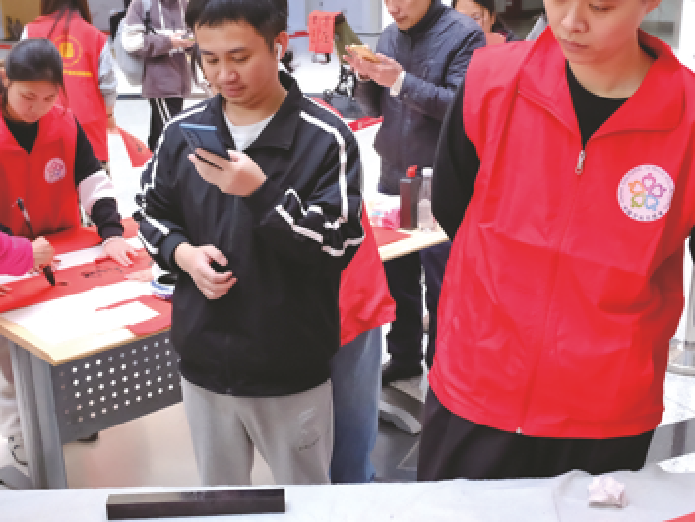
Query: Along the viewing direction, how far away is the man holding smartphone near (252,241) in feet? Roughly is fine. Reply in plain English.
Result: Approximately 7 feet.
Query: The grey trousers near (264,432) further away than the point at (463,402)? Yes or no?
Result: Yes
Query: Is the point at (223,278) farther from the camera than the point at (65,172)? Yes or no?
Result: No
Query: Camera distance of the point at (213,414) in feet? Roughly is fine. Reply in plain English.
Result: Its depth is about 8 feet.
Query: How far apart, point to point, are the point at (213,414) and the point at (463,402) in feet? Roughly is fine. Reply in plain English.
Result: Roughly 2 feet in a straight line.
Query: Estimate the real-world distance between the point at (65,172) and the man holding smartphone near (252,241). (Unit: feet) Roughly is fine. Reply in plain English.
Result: That's roughly 5 feet.
